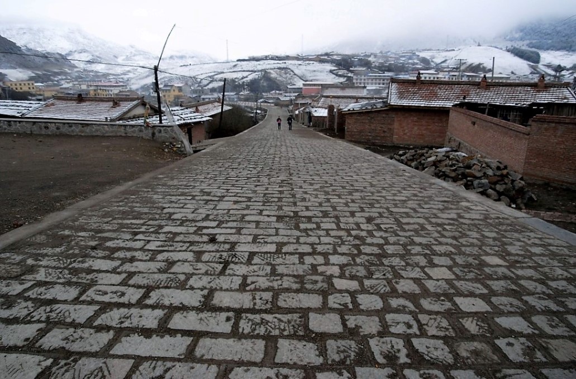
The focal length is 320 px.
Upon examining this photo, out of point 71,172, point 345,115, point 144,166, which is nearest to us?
point 71,172

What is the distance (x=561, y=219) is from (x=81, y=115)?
24.9m

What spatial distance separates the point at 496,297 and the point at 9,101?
1259 inches

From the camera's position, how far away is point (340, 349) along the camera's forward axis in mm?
2215

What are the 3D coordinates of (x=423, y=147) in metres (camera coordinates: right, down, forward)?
(8.10, -2.54, 19.42)

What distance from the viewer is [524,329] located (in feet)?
8.06

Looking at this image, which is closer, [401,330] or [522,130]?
[401,330]

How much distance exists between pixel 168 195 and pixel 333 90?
71.0 m

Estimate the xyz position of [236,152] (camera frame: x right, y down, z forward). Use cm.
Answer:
(-202, -143, 1257)

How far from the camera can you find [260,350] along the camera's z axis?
7.15 ft

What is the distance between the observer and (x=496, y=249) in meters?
3.83

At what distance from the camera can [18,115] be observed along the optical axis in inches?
813

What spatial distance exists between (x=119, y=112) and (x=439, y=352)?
23.1 metres

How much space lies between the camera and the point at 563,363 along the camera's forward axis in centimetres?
213

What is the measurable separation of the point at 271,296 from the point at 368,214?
2.74 meters

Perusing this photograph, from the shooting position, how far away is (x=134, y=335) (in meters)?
2.29

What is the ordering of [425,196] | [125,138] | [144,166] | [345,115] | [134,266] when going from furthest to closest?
1. [345,115]
2. [125,138]
3. [144,166]
4. [425,196]
5. [134,266]

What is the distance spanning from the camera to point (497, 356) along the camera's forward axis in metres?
2.18

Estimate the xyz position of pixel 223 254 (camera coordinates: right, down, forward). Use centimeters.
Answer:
(-71, 72, 356)

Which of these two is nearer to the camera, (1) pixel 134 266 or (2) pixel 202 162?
(1) pixel 134 266

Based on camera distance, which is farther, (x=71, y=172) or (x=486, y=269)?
(x=71, y=172)

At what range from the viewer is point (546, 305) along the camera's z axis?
275 centimetres

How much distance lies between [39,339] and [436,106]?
67.5ft
